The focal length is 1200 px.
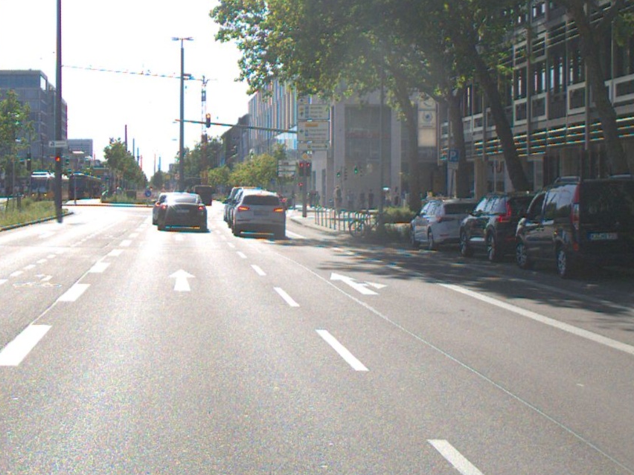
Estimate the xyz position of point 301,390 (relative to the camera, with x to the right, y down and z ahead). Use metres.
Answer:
(-0.12, 1.10, 9.10)

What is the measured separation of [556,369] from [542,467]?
12.8ft

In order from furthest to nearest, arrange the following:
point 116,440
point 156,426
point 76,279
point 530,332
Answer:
1. point 76,279
2. point 530,332
3. point 156,426
4. point 116,440

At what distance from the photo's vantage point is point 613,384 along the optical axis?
998 cm

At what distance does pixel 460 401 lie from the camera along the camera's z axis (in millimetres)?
8982

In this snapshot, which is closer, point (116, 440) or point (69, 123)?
point (116, 440)

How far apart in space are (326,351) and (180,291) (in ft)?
20.9

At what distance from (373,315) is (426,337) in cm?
210

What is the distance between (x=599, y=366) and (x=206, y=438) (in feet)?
16.5

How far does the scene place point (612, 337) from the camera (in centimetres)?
1342

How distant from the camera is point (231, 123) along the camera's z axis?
246 ft

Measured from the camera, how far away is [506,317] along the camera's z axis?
15.2 meters

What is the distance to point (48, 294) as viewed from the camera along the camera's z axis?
16394mm

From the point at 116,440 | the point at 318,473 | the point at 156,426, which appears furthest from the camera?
the point at 156,426

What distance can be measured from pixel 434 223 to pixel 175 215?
14403 mm

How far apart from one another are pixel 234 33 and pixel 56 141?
24447 mm

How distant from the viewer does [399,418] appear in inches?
321

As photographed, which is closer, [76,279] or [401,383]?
[401,383]

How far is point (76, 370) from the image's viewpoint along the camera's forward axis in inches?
383

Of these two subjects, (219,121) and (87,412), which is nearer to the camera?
(87,412)

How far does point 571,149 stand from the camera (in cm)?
5507

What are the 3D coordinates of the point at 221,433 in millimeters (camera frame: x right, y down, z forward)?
(-591, 1156, 7458)

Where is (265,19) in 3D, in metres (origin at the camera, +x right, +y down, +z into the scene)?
(-1.94, -7.81, 44.89)
